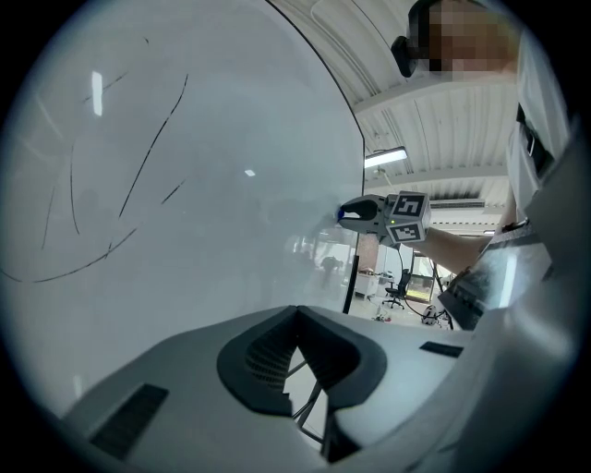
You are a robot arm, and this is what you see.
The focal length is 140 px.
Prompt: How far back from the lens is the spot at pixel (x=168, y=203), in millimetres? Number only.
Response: 105

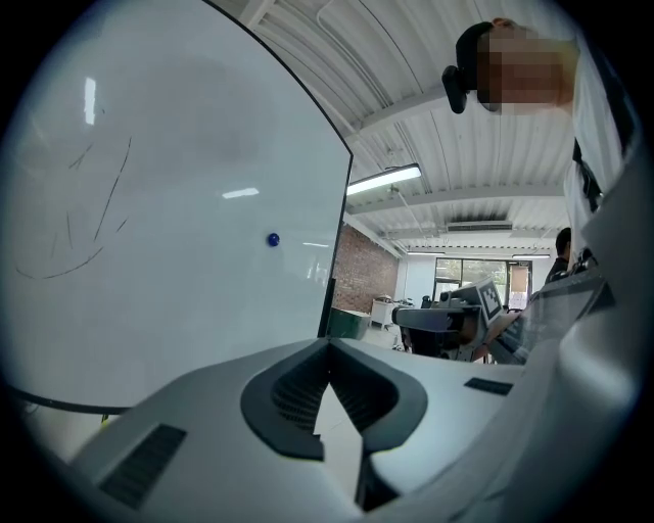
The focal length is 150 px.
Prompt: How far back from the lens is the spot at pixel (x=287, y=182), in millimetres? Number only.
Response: 406

